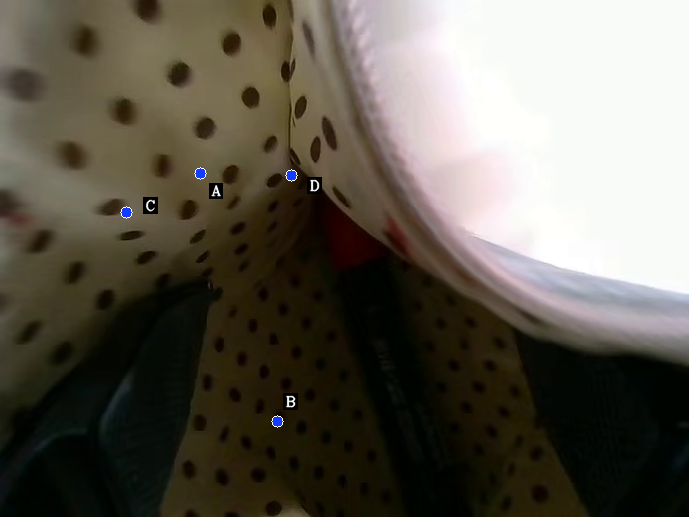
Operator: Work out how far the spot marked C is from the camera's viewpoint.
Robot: approximately 6.3 centimeters
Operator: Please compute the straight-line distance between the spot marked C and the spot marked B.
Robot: approximately 5.9 centimeters
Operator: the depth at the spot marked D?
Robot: approximately 7.1 centimeters
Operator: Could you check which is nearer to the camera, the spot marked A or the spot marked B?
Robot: the spot marked A
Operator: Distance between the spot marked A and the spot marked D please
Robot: approximately 1.5 centimeters
